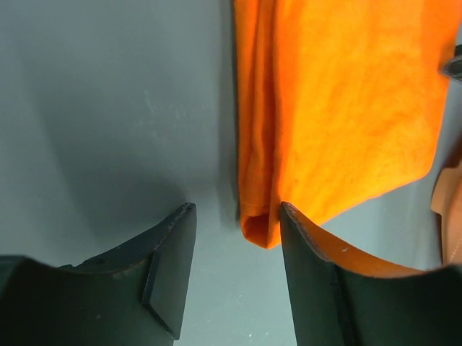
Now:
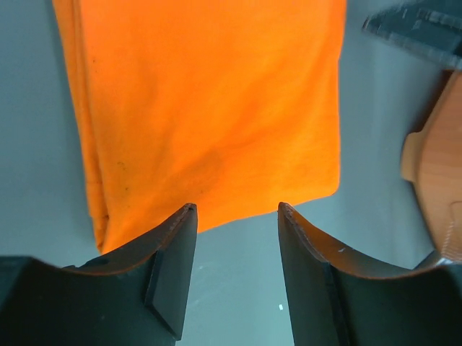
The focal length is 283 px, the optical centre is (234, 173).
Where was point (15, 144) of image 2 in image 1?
hidden
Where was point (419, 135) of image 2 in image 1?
[455, 172]
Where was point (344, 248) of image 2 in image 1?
on the gripper
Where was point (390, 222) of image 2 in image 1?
[415, 251]
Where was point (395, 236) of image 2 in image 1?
[416, 261]
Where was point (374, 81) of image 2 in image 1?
hidden
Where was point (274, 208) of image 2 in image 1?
hidden
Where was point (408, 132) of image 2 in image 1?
[442, 166]
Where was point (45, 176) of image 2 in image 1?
hidden
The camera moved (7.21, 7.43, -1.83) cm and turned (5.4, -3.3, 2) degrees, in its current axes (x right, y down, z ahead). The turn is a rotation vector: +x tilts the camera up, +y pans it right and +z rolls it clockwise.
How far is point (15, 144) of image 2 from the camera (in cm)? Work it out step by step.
In image 1: hidden, so can't triangulate
Estimated depth ≈ 15.0 cm
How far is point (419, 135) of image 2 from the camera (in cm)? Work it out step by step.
In image 1: (455, 172)
Lens distortion: small
Without the rotation = (455, 172) rotated by (-5.4, 3.3, -2) degrees = (484, 191)
Shift in x = 484 - 419 = 65 px
Pixels from centre = 484 - 234 = 250 px
Depth = (focal length × move right - pixels from centre × move ahead) / shift = (283 × 7.21 - 250 × (-1.83)) / 65 = (2040.43 - (-457.5)) / 65 = 2497.93 / 65 = 38.4 cm
